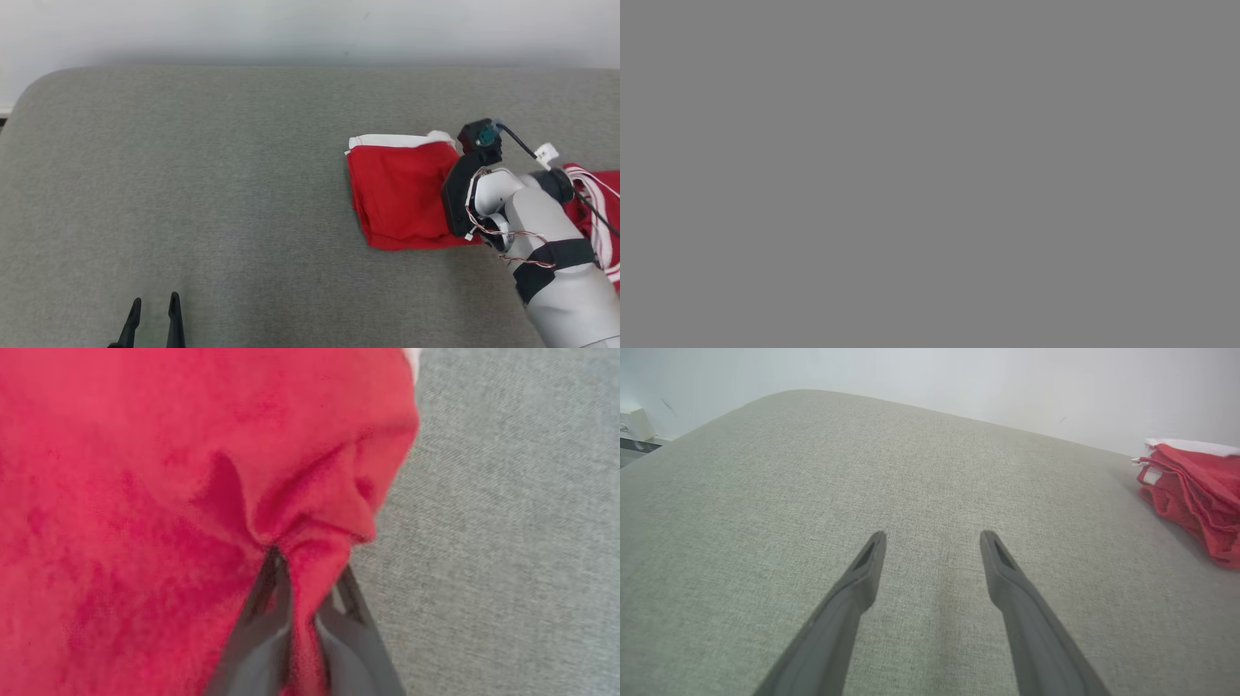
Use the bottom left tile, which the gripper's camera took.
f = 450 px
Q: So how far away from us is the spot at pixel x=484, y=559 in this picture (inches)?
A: The depth is 5.9 in.
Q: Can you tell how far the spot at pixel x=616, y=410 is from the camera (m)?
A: That's 0.164 m.
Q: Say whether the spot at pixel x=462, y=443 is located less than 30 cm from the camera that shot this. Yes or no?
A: Yes.
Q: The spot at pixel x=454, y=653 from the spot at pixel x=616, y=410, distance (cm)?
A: My estimate is 11.0 cm.
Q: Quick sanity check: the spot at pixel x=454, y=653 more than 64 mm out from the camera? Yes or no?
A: Yes.
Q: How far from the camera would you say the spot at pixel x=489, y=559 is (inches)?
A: I'd estimate 5.9 in.
